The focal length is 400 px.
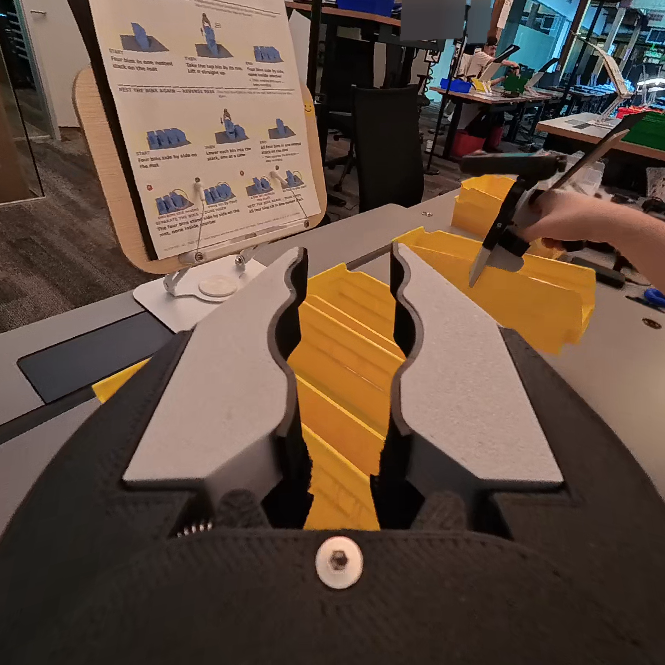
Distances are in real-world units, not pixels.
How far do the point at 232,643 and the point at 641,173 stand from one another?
2364 millimetres

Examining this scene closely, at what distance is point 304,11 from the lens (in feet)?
7.507

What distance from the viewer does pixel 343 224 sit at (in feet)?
3.194

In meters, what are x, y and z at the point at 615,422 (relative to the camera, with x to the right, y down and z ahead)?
(0.400, 0.121, 0.564)

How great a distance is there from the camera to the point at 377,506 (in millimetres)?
372

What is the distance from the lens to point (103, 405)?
8.1 centimetres

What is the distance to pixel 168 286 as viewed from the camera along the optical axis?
25.21 inches

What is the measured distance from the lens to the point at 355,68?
3023mm

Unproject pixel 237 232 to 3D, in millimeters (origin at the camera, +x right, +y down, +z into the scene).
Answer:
(-129, -142, 544)

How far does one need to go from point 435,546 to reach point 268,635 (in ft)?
0.072

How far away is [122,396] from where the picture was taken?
0.082 m

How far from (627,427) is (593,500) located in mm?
629

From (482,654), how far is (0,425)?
548mm

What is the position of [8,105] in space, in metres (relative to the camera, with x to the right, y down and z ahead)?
(-1.721, -1.228, 2.081)

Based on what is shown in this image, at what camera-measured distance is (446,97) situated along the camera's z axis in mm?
4004

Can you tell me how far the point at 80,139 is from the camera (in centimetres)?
341.6

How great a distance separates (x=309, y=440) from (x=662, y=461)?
1.569 feet
